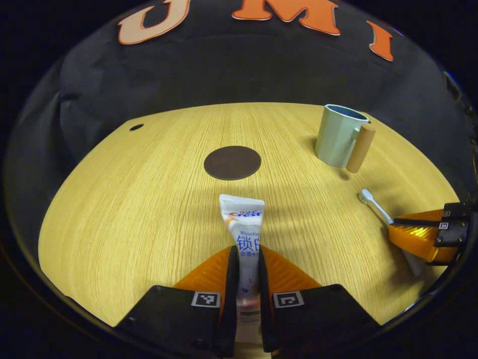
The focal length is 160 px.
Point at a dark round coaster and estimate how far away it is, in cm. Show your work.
Pixel: (231, 163)
Edge pixels: (204, 163), (260, 163)
Size in pixels = 260 - 204 = 56 px
Physical size ≈ 10.2 cm
Depth = focal length * physical size / size in pixels = 160 * 10.2 / 56 = 29.1 cm
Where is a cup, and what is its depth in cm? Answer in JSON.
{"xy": [345, 133], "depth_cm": 21.7}
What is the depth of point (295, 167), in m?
0.270
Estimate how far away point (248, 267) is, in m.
0.111
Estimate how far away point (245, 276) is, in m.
0.104
